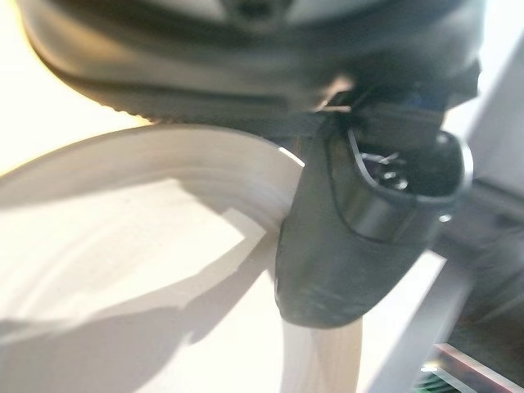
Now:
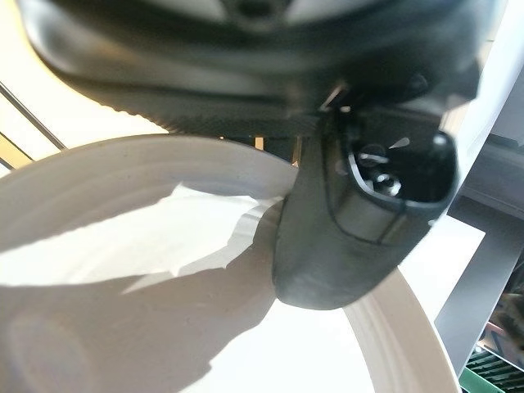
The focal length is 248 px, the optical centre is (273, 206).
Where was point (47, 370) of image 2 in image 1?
out of view
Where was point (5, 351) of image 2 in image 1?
out of view
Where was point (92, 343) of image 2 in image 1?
out of view
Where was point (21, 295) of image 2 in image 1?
out of view
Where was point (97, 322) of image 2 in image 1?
out of view
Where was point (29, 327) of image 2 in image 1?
out of view
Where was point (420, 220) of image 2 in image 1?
on the gripper
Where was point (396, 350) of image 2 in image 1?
out of view
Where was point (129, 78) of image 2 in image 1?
on the gripper
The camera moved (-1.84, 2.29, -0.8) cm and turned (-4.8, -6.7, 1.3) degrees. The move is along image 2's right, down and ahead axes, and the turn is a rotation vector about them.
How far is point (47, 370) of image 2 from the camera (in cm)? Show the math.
In image 1: out of view, so can't triangulate
Depth by eye ≈ 9.0 cm
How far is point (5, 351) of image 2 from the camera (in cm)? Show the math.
In image 1: out of view, so can't triangulate
Depth by eye ≈ 8.3 cm
